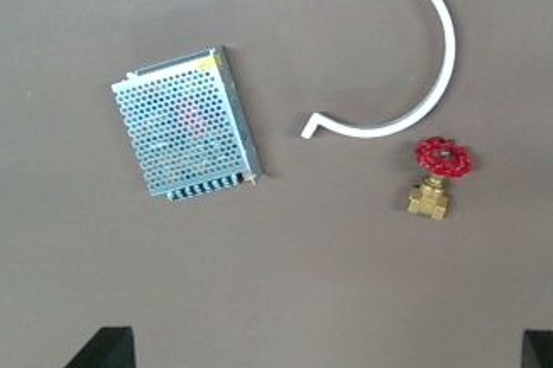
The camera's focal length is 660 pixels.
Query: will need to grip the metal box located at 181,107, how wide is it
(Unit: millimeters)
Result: about 108 millimeters
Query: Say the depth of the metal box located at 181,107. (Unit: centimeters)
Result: about 59 centimeters
